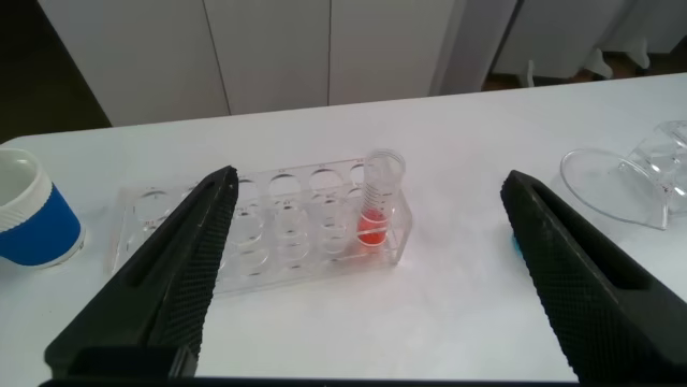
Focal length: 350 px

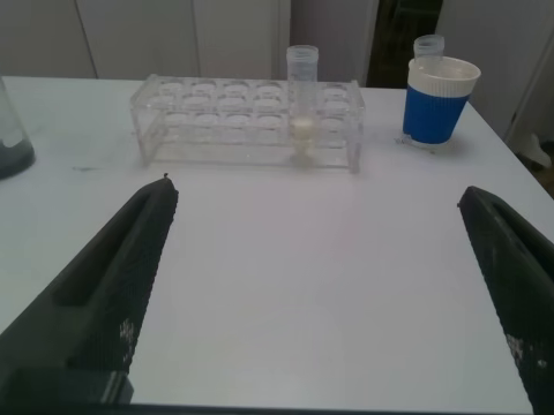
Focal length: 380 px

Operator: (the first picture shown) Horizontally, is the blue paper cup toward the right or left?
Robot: left
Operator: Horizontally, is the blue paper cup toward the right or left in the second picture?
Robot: right
